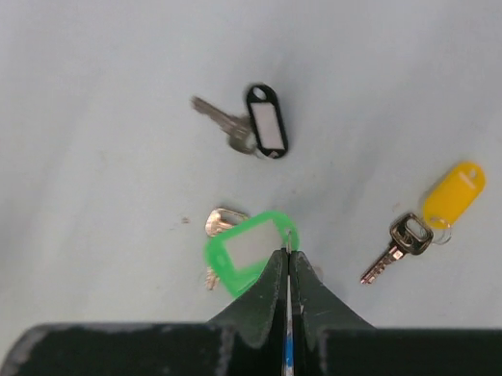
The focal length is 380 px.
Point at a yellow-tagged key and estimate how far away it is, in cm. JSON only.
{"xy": [462, 185], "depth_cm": 23.0}
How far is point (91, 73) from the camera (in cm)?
24.6
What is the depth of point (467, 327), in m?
0.234
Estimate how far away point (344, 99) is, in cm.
23.9
